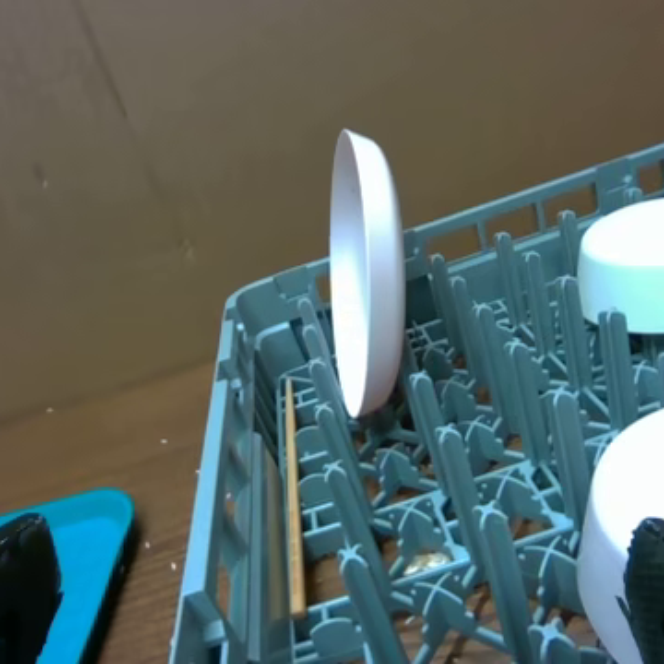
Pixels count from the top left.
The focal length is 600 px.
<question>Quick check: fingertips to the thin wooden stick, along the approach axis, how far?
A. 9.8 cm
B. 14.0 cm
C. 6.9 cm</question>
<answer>B. 14.0 cm</answer>
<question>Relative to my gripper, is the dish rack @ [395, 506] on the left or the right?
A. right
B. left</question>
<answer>A. right</answer>
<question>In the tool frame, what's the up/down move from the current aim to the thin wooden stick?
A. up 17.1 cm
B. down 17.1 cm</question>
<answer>B. down 17.1 cm</answer>
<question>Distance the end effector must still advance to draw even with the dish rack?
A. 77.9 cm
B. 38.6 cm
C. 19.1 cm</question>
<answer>C. 19.1 cm</answer>
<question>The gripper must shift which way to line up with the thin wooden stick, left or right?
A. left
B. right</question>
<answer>A. left</answer>
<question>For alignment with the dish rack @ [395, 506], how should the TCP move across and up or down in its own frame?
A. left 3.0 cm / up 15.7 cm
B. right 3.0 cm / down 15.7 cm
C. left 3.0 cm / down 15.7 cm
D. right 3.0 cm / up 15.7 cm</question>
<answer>B. right 3.0 cm / down 15.7 cm</answer>
